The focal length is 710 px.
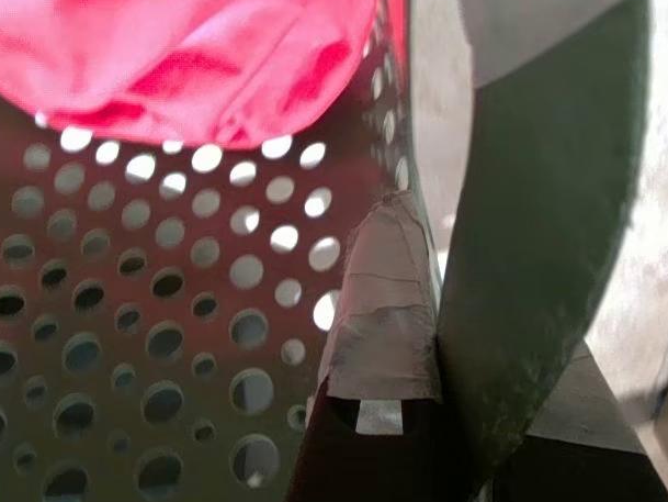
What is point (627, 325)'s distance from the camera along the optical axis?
2.941 feet

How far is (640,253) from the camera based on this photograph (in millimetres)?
768

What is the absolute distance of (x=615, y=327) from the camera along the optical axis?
35.13 inches

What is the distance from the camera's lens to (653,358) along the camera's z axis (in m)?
0.988

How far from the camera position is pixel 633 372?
1005 mm
